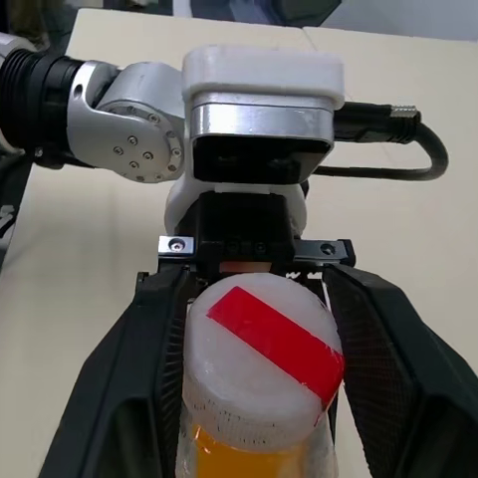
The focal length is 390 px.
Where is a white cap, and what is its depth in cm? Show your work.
Position in the image: (260, 336)
Endpoints: (261, 451), (266, 274)
Size in pixels = √((266 - 261)² + (451 - 274)²) = 177 px
Actual size ≈ 4.0 cm
Depth = focal length · actual size / size in pixels = 390 · 4.0 / 177 = 8.8 cm
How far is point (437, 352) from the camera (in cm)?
6.4
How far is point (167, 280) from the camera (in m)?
0.09
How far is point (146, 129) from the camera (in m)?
0.21
